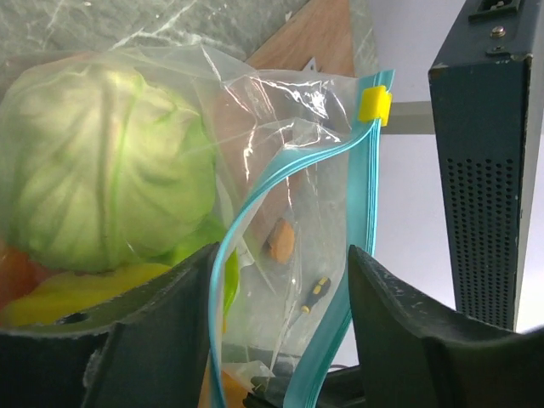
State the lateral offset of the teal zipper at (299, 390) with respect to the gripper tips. Right: 6 mm
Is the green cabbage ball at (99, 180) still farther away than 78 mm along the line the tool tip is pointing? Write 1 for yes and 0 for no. 0
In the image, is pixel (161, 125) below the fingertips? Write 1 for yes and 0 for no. 0
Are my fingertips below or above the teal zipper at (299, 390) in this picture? Above
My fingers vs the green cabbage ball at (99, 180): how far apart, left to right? Left: 99 mm
